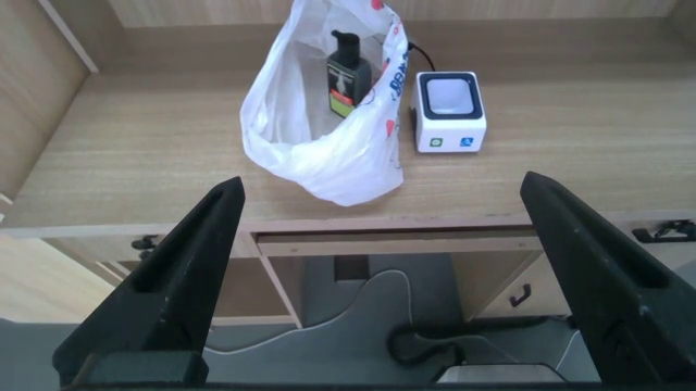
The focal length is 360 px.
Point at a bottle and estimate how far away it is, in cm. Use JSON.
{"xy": [349, 70], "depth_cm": 50.2}
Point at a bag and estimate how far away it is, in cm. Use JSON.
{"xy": [324, 151], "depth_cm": 42.6}
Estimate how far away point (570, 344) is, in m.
1.069
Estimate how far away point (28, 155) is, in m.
0.551
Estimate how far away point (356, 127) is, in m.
0.438
